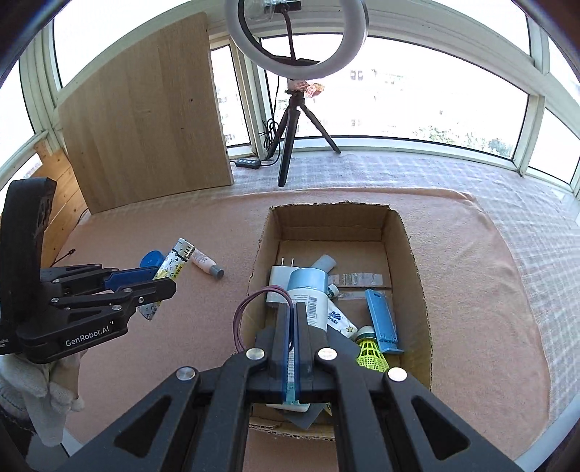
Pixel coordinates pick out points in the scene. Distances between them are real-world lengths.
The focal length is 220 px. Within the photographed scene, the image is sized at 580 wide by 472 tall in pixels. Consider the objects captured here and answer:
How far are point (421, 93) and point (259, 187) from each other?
1.650ft

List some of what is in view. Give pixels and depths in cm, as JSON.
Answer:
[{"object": "cardboard box", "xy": [399, 251], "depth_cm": 25.1}]

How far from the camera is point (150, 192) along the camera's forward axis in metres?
0.482

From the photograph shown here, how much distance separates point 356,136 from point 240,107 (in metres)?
0.318

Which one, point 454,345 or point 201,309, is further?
point 201,309

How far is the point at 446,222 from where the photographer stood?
1.077ft

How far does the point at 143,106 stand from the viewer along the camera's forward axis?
1.102ft

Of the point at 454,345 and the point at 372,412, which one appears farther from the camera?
the point at 454,345

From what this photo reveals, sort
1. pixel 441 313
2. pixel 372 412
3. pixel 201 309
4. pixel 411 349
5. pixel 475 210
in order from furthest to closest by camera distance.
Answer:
pixel 475 210 → pixel 201 309 → pixel 441 313 → pixel 411 349 → pixel 372 412

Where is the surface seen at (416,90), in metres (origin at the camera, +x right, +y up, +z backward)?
(0.329, 0.422, -0.403)

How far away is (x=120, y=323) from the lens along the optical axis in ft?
0.343

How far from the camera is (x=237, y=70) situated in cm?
36.1

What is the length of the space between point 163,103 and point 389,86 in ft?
1.760

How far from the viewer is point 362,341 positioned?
0.207 metres

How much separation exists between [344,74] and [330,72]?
218 mm

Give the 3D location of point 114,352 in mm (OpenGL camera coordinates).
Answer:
(-274, -154, -239)

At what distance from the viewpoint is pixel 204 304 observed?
0.284 meters

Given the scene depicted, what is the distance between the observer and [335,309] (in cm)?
22.8
